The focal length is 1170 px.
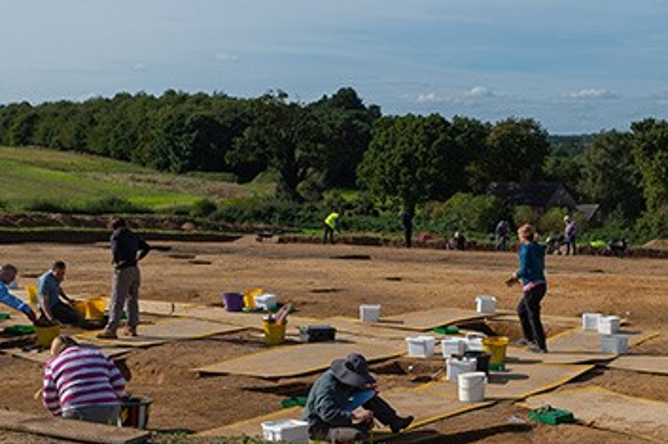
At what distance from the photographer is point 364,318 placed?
16782 mm

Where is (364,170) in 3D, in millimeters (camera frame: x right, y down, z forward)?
(1836, -3003, 70109)

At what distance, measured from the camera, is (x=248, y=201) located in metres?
53.7

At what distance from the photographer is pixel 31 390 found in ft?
39.3

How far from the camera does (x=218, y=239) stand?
40593mm

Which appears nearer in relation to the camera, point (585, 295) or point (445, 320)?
point (445, 320)

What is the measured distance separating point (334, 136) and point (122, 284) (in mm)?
66658

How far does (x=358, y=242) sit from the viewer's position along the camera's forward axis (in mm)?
40570

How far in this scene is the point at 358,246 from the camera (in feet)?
129

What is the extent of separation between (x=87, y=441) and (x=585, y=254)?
30508 millimetres

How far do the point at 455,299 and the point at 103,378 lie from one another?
11.4 metres

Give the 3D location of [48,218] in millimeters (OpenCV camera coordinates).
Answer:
(-9880, -79, 41905)

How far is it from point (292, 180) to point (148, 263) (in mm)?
48556

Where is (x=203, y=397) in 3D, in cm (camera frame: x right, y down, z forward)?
(-128, 174, 1159)

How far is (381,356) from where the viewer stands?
13.8 metres

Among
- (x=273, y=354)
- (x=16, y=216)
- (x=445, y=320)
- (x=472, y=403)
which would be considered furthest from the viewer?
(x=16, y=216)

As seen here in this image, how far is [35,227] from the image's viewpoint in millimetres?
39473

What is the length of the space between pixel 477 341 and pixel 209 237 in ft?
92.0

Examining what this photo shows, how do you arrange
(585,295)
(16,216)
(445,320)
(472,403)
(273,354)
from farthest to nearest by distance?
(16,216) → (585,295) → (445,320) → (273,354) → (472,403)

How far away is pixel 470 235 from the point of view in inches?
1791

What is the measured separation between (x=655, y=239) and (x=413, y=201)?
27.3m

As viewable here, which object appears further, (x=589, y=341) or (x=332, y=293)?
(x=332, y=293)

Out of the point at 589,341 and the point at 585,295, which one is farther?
the point at 585,295
